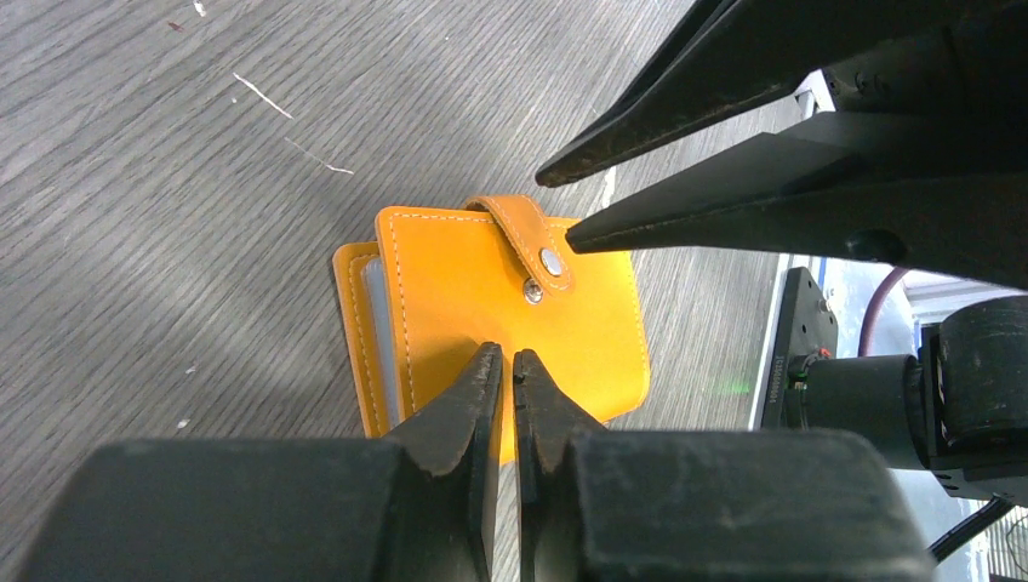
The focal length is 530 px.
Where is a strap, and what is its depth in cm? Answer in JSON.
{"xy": [515, 211], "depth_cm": 16.6}
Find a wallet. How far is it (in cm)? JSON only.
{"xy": [469, 278], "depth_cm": 15.1}
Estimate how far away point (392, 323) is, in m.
0.13
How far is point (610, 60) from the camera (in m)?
0.26
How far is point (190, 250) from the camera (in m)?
0.12
